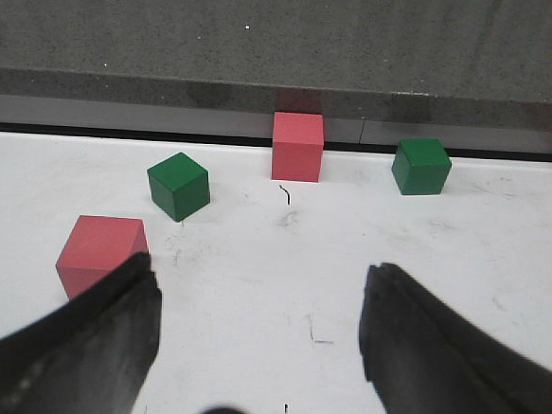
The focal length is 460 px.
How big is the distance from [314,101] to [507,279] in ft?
0.95

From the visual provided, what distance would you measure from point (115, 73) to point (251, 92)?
0.545 ft

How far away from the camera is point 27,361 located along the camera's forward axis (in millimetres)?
68

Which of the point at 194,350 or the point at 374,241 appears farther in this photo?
the point at 374,241

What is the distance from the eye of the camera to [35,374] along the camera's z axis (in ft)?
0.22

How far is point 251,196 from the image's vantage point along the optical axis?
553 mm

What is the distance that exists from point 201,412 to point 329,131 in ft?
1.23

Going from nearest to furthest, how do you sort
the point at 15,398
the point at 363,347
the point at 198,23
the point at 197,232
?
the point at 15,398, the point at 363,347, the point at 197,232, the point at 198,23

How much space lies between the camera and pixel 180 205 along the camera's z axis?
506 mm

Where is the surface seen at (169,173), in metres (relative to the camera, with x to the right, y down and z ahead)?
(-0.115, -0.036, 0.502)

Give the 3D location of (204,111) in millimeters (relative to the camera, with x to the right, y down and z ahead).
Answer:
(-92, -123, 593)

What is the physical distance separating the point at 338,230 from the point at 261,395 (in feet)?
0.66

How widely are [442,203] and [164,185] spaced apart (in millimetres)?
326

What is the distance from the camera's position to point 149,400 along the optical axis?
0.39 m

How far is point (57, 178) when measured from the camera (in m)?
0.56

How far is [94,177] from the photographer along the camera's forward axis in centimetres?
56.4

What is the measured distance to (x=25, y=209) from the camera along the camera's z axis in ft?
1.71

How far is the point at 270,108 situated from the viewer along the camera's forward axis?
57.8 cm

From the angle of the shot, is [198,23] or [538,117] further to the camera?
[198,23]

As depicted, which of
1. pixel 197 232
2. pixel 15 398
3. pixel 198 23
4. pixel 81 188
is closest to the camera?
pixel 15 398

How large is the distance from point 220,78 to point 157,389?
0.35 m

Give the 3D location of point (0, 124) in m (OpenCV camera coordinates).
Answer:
(-0.373, -0.112, 0.626)

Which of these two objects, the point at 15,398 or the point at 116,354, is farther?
the point at 116,354
